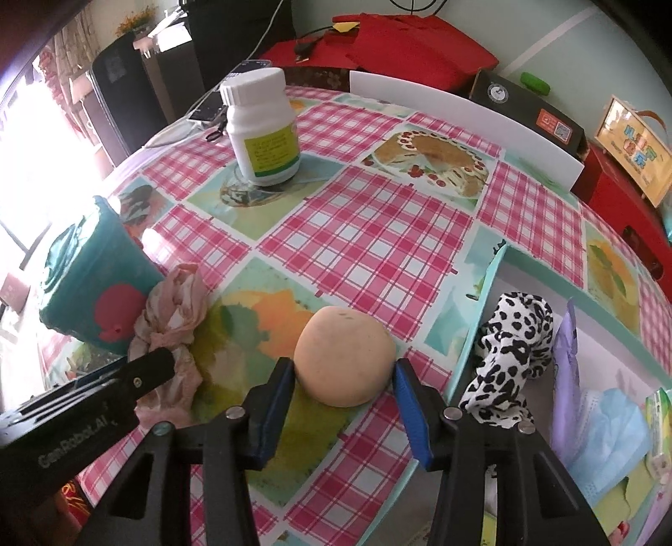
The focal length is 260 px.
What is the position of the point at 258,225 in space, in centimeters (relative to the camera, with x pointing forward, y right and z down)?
(18.9, -6.5, -5.5)

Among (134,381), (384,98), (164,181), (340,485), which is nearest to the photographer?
(134,381)

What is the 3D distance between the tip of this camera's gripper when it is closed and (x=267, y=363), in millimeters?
44

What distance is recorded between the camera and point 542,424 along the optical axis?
0.108 metres

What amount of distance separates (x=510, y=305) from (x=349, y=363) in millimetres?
82

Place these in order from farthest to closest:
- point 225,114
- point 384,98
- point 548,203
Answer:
point 384,98 → point 225,114 → point 548,203

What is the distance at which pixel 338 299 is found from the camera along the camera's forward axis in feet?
0.513

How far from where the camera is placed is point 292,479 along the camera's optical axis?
0.109m

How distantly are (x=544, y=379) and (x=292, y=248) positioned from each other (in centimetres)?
19.2

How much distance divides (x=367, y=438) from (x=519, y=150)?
1.317ft

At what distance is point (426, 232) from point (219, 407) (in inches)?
7.17

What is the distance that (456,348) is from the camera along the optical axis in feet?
0.458

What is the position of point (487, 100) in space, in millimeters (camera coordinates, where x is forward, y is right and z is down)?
(242, 208, -278)

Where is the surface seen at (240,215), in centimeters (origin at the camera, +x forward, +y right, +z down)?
(19.7, -8.3, -6.7)

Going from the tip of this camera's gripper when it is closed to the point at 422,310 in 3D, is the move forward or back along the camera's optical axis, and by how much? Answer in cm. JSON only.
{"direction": "forward", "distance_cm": 2.3}

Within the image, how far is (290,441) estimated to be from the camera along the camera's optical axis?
0.390 feet

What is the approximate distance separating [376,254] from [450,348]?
7.8cm

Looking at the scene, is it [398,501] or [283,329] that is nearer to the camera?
[398,501]

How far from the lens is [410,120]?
0.265 m

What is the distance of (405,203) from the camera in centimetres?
19.6

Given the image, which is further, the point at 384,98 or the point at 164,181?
the point at 384,98

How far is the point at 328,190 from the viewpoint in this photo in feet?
0.676

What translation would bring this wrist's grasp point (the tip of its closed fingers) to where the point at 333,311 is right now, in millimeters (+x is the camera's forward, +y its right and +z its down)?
(-3, -5, -29)

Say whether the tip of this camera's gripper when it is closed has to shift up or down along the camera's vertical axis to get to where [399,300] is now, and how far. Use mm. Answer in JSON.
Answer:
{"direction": "up", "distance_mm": 34}

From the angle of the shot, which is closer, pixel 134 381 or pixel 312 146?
pixel 134 381

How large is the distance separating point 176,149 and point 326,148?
0.721ft

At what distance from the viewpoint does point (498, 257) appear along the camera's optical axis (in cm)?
13.2
